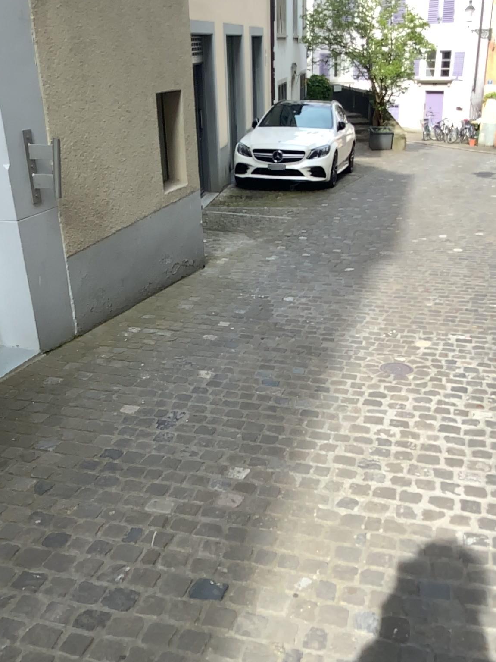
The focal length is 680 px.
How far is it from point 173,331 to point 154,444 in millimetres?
1490

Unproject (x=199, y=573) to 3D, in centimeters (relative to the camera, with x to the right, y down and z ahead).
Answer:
(-16, 82, 228)

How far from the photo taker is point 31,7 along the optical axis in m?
3.72

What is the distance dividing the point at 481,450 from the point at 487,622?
1087mm

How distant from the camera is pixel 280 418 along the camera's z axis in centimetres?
338

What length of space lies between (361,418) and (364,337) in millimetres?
1140

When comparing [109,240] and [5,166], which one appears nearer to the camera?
[5,166]

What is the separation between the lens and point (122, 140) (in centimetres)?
478

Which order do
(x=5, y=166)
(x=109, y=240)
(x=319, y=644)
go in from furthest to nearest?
(x=109, y=240) → (x=5, y=166) → (x=319, y=644)

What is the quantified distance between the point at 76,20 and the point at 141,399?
91.1 inches

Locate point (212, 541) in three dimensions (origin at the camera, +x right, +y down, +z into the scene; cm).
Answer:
(-13, 76, 245)

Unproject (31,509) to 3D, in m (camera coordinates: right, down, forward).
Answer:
(-0.84, 0.69, 2.63)

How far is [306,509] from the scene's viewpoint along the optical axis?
2.64m

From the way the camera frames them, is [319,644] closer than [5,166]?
Yes

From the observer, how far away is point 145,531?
2.50 metres

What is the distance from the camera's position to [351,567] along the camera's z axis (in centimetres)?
231

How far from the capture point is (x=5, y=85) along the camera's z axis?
3572 mm

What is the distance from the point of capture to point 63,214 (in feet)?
13.8

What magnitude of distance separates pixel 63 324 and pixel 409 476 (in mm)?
2457

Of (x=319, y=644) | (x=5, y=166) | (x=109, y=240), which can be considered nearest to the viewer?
(x=319, y=644)

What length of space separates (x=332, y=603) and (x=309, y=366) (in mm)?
1948

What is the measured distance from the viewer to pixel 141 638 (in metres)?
2.00
